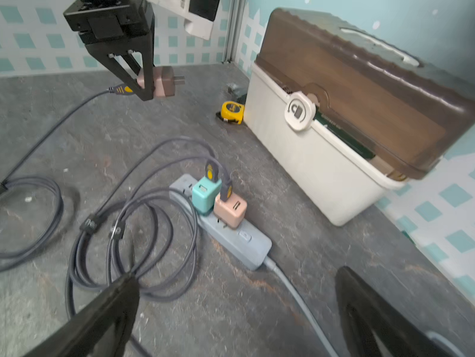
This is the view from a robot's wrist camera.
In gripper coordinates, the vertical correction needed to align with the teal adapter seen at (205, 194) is 2.0 in down.
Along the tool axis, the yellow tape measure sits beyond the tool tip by 16.7 in.
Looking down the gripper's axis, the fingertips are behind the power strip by 5.9 in.
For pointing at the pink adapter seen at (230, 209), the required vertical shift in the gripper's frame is down.
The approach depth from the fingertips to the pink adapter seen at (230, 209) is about 5.9 in.
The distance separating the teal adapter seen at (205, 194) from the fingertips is 6.9 in.
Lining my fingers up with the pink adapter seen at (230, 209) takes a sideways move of 0.2 in left.
